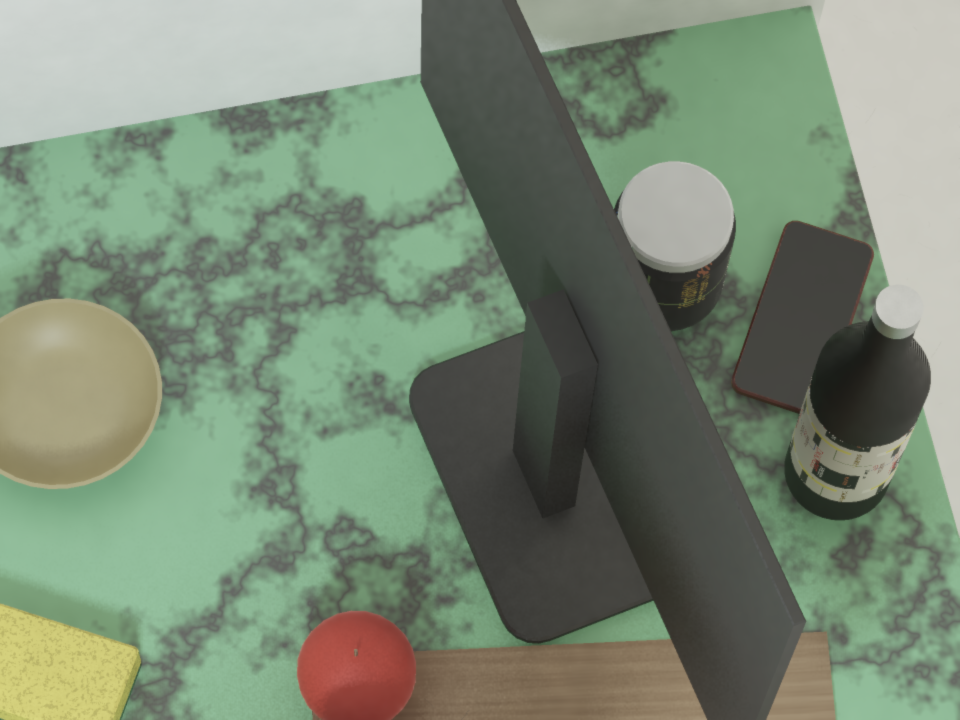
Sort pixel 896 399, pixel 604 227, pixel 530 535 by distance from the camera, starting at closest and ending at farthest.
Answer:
pixel 604 227 < pixel 896 399 < pixel 530 535

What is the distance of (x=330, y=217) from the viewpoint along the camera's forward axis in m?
2.310

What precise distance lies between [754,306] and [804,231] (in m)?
0.068

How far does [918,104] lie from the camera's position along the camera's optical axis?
336.2 centimetres

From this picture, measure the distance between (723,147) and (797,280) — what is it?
12.2 cm

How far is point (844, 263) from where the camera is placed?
2.298 meters

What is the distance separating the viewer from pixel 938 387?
127.61 inches

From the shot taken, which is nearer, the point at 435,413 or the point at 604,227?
the point at 604,227

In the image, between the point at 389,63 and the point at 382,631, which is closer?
the point at 382,631

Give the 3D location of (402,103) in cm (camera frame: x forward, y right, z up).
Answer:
(234.6, -5.8, 19.1)

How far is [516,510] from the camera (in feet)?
7.279

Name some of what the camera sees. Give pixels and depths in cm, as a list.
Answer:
- bowl (73,393): 225.0 cm
- monitor (584,397): 201.7 cm

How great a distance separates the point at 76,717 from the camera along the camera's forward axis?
213.0 centimetres

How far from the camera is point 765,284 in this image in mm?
2290

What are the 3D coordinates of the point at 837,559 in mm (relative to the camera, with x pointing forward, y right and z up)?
(2221, 252, -141)

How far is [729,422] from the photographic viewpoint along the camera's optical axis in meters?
2.258

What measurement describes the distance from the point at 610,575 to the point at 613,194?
29.8 cm

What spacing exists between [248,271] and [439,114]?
0.668 ft
